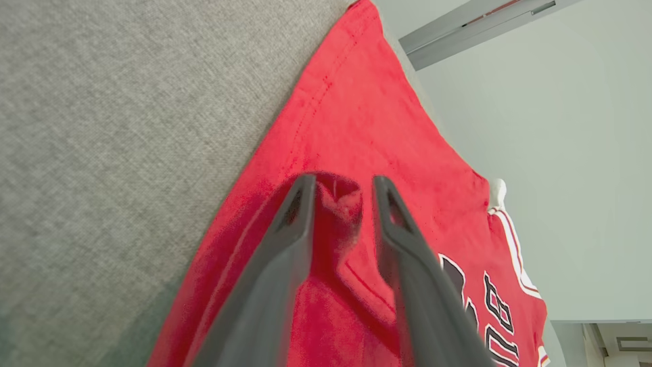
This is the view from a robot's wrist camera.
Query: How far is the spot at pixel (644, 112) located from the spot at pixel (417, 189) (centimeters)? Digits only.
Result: 59.6
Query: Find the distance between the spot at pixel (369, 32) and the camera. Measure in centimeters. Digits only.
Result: 21.5
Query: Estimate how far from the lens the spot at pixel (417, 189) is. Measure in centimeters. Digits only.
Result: 22.1
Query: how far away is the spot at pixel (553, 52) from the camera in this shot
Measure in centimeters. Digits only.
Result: 52.8
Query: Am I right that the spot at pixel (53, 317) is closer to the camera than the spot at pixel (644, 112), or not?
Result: yes
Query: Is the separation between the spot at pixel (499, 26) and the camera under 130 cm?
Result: yes
